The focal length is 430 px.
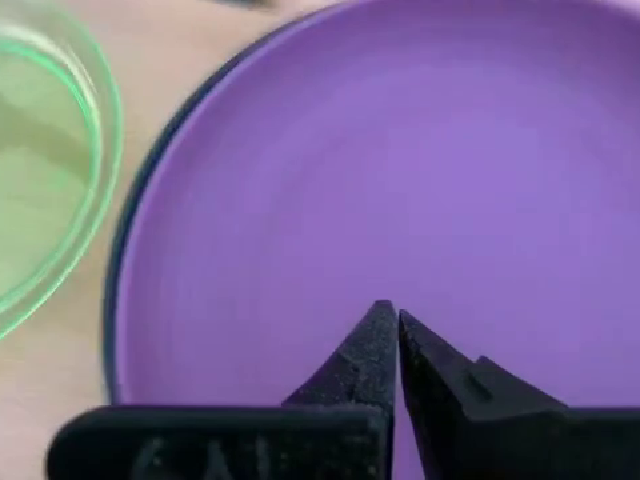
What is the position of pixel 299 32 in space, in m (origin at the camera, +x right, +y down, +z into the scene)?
(-0.006, -0.064, 0.134)

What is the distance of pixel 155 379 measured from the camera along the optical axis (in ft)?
0.403

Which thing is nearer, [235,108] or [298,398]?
[298,398]

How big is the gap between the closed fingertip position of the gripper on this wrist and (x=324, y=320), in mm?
31

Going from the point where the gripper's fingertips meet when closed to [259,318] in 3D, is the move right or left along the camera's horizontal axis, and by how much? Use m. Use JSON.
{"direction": "left", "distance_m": 0.036}

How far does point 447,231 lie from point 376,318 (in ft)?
0.184

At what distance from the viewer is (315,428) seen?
0.116ft

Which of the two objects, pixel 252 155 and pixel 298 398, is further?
pixel 252 155

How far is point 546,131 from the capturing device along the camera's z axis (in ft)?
0.459

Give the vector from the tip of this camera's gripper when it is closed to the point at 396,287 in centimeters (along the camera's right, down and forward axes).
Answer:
(0.7, -0.4, 2.7)

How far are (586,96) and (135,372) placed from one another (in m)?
0.163

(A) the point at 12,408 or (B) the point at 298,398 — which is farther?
(A) the point at 12,408

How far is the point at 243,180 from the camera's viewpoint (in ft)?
0.458

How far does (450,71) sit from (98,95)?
0.438 ft

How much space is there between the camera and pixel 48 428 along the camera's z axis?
0.453 feet

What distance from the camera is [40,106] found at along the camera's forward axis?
174 mm

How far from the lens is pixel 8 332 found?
0.151m

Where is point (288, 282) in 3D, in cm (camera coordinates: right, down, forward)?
(-1.0, 1.3, 13.7)

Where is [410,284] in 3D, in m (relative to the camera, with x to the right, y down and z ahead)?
(0.029, 0.014, 0.135)

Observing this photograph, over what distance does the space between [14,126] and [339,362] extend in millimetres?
170

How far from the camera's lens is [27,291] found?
154 millimetres

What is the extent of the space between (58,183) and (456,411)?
163 millimetres

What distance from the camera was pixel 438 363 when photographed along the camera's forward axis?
0.071 m

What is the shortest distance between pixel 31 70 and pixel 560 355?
0.726 feet

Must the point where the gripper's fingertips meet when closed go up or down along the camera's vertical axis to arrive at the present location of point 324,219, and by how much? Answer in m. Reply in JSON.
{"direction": "up", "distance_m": 0.026}
